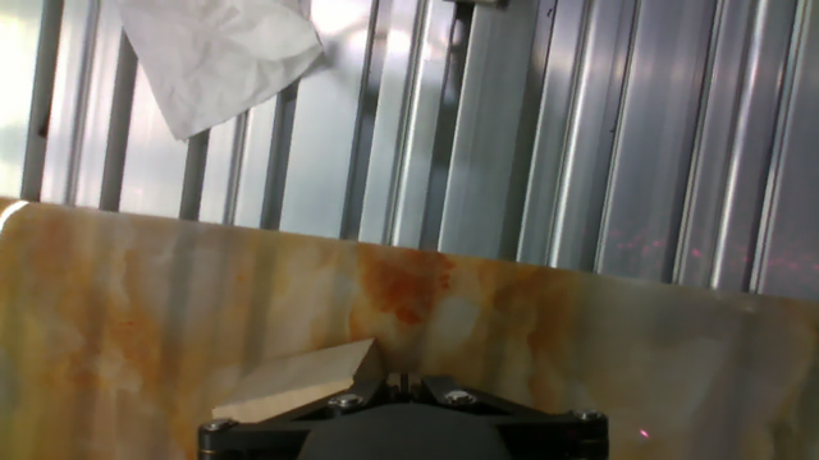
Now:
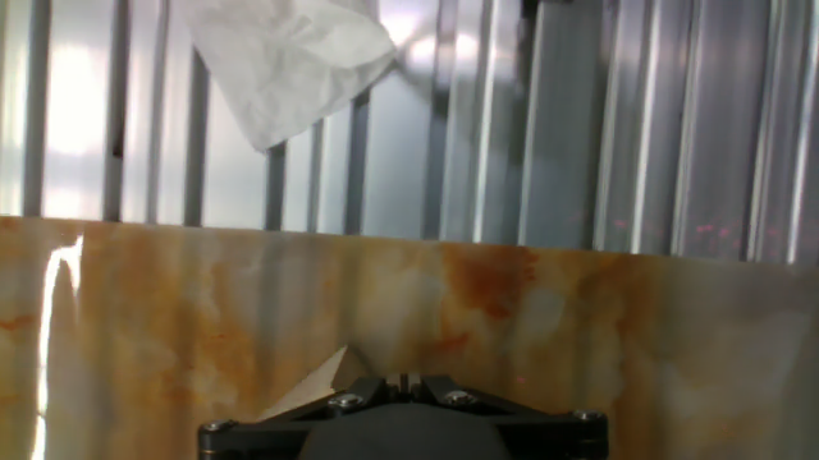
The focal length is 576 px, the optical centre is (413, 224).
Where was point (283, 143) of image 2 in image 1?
[205, 132]
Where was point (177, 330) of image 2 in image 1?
[86, 313]
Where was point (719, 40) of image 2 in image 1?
[654, 56]
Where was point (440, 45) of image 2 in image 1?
[373, 43]
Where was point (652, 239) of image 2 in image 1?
[572, 254]
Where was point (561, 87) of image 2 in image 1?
[489, 94]
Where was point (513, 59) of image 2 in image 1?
[445, 62]
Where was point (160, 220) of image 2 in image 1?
[78, 202]
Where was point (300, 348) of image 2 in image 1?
[208, 340]
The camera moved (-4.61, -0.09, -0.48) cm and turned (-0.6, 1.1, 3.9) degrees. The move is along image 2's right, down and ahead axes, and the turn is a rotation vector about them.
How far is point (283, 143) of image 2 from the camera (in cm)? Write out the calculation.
Match in image 1: (205, 132)
Lens distortion: small
Without the rotation = (205, 132) rotated by (0.6, -1.1, -3.9) degrees = (186, 140)
Parallax in x = 186 - 283 = -97 px
Pixels from centre = 186 - 413 = -227 px
Depth = (focal length * move right - pixels from centre * move ahead) / parallax = (576 * (-4.61) - (-227) * (-0.48)) / (-97) = (-2655.36 - 108.96) / (-97) = -2764.32 / (-97) = 28.5 cm
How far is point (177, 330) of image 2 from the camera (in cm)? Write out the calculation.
Match in image 1: (86, 313)
Lens distortion: small
Without the rotation = (86, 313) rotated by (0.6, -1.1, -3.9) degrees = (79, 330)
Parallax in x = 79 - 177 = -98 px
Pixels from centre = 79 - 413 = -334 px
Depth = (focal length * move right - pixels from centre * move ahead) / parallax = (576 * (-4.61) - (-334) * (-0.48)) / (-98) = (-2655.36 - 160.32) / (-98) = -2815.68 / (-98) = 28.7 cm
